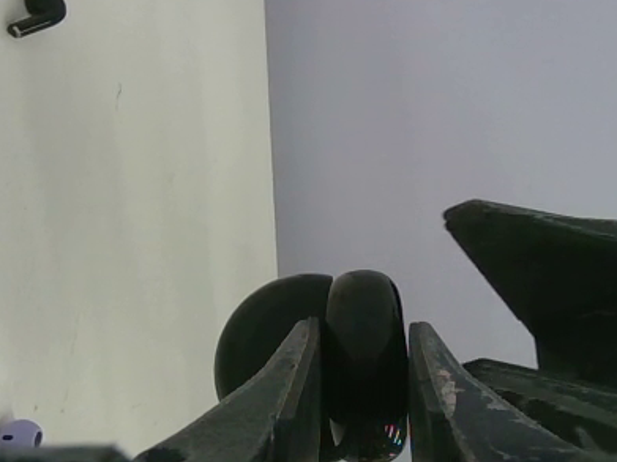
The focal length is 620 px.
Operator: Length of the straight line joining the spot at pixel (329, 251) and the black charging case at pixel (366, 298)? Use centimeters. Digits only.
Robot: 65.6
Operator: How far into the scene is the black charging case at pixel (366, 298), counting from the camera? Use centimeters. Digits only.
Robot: 14.4
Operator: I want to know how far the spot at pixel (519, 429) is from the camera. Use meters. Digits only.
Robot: 0.081
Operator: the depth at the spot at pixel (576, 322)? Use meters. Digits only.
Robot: 0.221
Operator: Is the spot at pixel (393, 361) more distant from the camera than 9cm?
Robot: Yes.
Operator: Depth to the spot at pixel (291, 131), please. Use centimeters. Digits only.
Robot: 77.9
